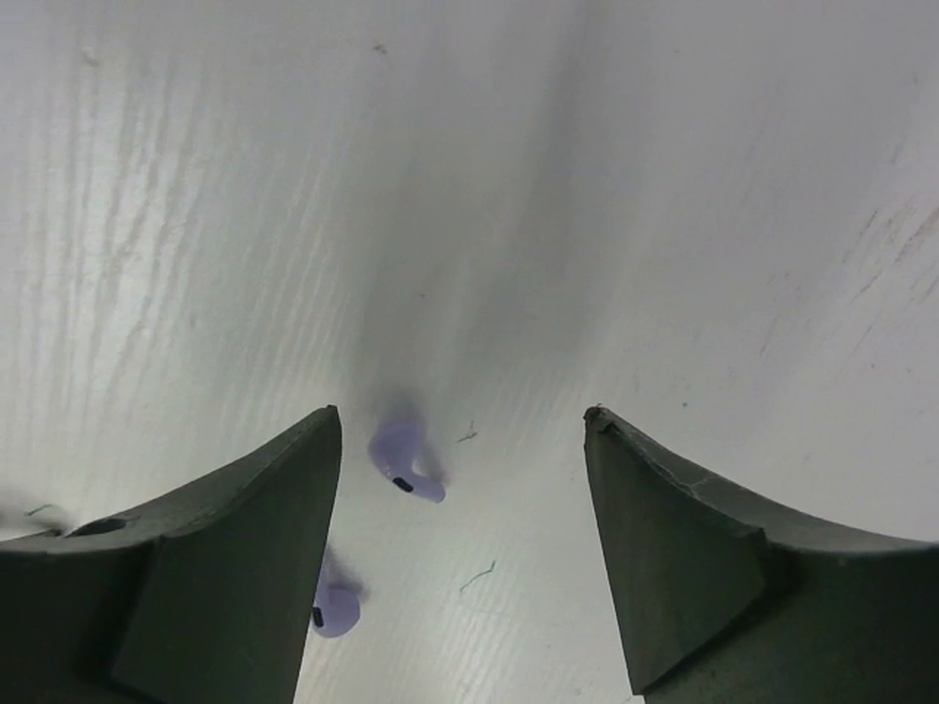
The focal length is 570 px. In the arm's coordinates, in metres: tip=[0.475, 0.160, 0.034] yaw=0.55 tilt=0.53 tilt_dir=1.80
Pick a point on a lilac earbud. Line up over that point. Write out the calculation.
Lilac earbud: at (396, 446)
Where the gripper would land: (449, 384)
Gap right in the image: about -0.016 m
Gap up in the image: about -0.020 m
Image right, in the arm's axes = (cos(yaw), sin(yaw)) = (cos(0.55), sin(0.55)) = (0.853, 0.523)
Image up, in the arm's axes = (-sin(yaw), cos(yaw)) = (-0.523, 0.853)
Move = gap right * image right + gap up * image up = -0.016 * (0.853, 0.523) + (-0.020) * (-0.523, 0.853) = (-0.003, -0.025) m
Goal = tip + move = (0.475, 0.160) + (-0.003, -0.025) = (0.472, 0.135) m
Distance to move = sqrt((-0.003)^2 + (-0.025)^2) = 0.025 m
Lined up before moving (within 0.02 m)? 0.025 >= 0.02, so no
